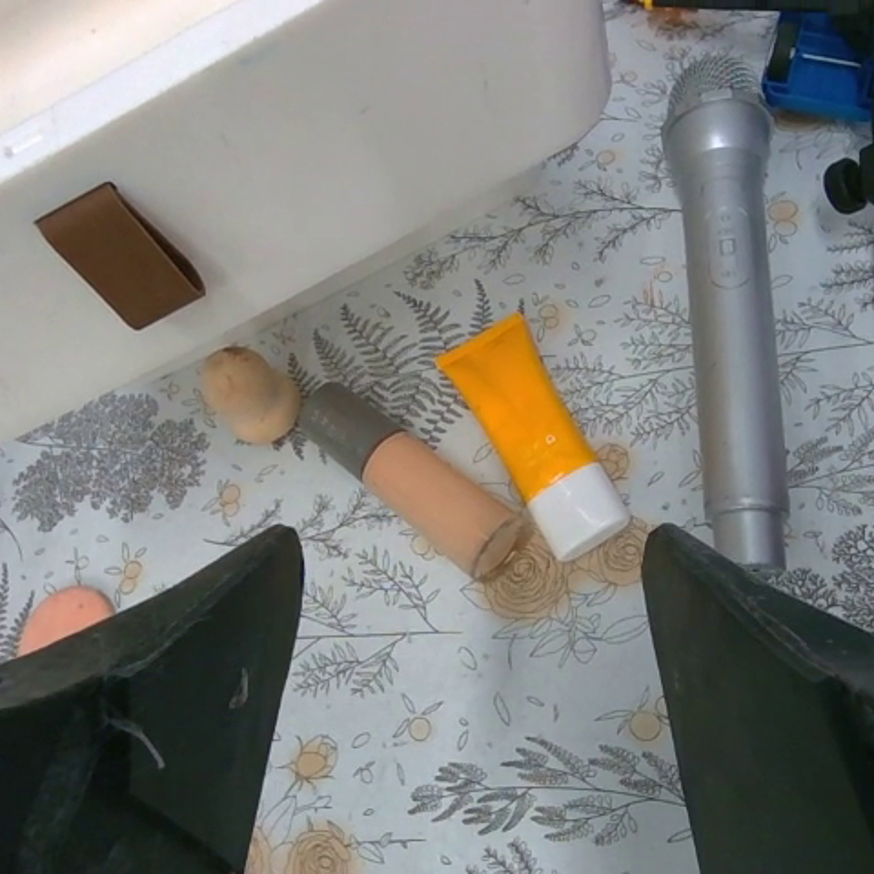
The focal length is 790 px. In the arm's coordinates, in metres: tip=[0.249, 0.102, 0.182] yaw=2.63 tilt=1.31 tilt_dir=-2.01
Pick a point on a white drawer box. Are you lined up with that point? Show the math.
White drawer box: pixel (244, 164)
Where the gripper would land if lowered vertically: (609, 676)
Gap right in the picture ~ -0.049 m
Gap up in the picture ~ 0.092 m
Picture right, in the arm's axes = (cos(yaw), sin(yaw)) = (cos(2.63), sin(2.63)) = (-0.872, 0.490)
Picture up, in the arm's axes = (-sin(yaw), cos(yaw)) = (-0.490, -0.872)
Move = gap right * picture right + gap up * picture up = -0.049 * (-0.872, 0.490) + 0.092 * (-0.490, -0.872) = (-0.002, -0.104) m
New position = tip + move = (0.249, 0.102) + (-0.002, -0.104) = (0.247, -0.002) m
Length of the move = sqrt((-0.002)**2 + (-0.104)**2) = 0.104 m
Lined up (within 0.02 m)? 0.104 >= 0.02, so no
